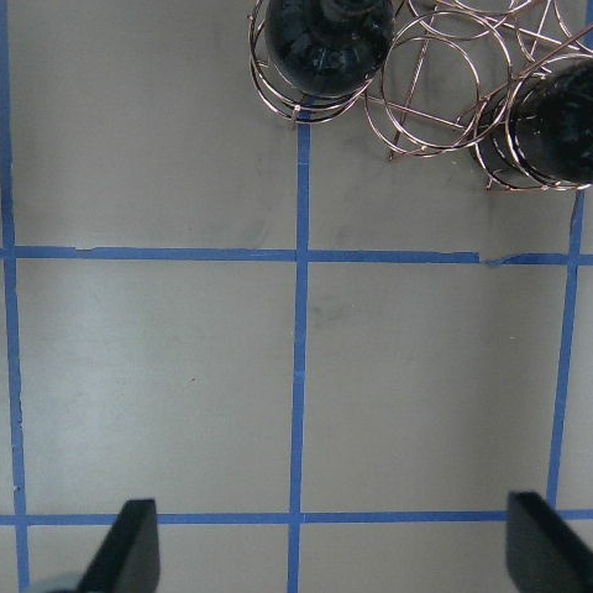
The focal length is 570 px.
Prompt: Find how much the near-black wine bottle located at (328, 46) is above or below the end effector axis, per the wrist camera.
Response: up: 17.4 cm

Prompt: how far till the fingertips are even with the near-black wine bottle located at (328, 46)
Response: approx. 14.9 cm

